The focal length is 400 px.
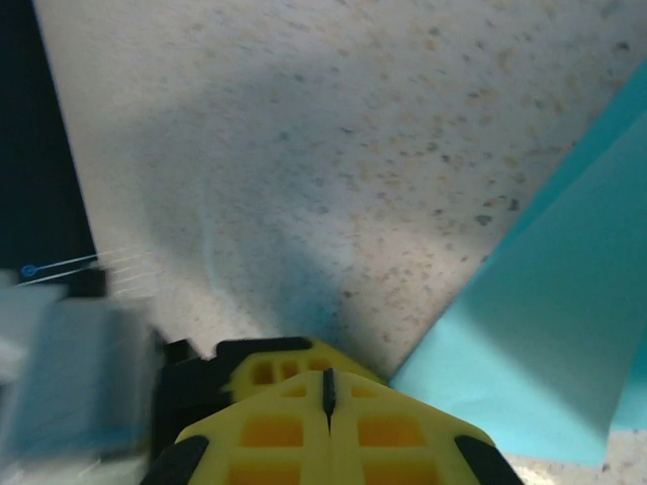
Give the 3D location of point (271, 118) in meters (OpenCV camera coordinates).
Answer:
(-0.024, -0.058, 0.179)

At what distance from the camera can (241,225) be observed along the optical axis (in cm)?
22.6

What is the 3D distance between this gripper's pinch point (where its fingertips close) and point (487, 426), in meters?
0.059

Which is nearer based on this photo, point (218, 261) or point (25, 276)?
point (218, 261)

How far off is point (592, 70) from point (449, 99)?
0.036 m

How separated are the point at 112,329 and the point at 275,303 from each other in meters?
0.129

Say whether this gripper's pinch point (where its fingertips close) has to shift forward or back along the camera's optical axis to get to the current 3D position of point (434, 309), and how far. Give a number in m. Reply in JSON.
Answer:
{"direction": "forward", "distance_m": 0.042}

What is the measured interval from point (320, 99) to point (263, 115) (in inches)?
1.64

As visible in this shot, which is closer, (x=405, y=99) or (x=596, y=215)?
(x=596, y=215)

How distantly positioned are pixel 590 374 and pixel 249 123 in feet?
0.554

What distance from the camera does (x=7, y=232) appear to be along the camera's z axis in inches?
22.68

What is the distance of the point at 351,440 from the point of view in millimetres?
61

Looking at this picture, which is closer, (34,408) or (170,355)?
(34,408)

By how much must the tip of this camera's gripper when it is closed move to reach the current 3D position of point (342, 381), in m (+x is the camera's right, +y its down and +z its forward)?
(0.002, -0.006, -0.010)

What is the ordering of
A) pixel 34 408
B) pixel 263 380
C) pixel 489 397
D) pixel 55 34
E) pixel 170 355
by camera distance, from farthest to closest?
pixel 55 34, pixel 170 355, pixel 263 380, pixel 489 397, pixel 34 408

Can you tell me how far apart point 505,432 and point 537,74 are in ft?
0.325

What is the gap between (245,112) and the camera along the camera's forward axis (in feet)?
0.639

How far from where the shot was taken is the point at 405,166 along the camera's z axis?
13.0 cm

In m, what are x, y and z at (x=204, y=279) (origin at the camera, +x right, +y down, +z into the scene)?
(-0.088, 0.024, 0.289)

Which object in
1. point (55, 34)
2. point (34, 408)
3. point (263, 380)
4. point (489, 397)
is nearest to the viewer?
point (34, 408)

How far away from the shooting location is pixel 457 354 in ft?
0.407

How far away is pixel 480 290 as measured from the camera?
0.382ft

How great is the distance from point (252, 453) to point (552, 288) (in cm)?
8.2

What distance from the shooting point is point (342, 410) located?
7.1 centimetres

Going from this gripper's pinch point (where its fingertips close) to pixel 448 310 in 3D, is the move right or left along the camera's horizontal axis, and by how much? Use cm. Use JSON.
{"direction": "right", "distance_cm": 3.9}

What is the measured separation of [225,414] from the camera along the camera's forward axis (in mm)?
69

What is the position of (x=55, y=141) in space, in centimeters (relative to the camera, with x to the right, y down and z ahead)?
(-40.8, -15.8, 59.2)
